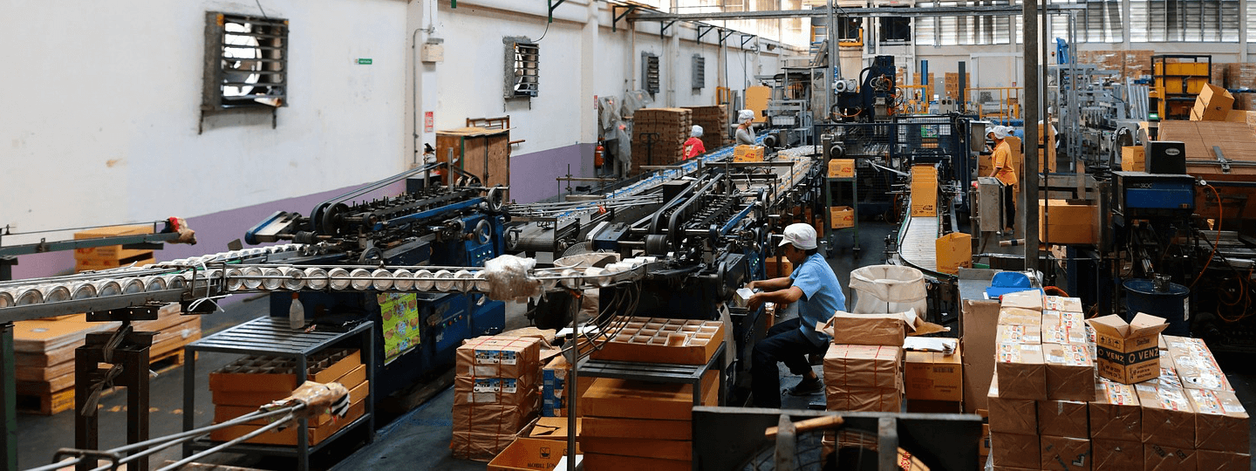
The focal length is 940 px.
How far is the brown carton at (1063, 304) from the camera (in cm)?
481.6
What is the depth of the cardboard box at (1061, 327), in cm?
433.6
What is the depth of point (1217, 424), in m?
3.729
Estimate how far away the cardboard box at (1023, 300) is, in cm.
481.2
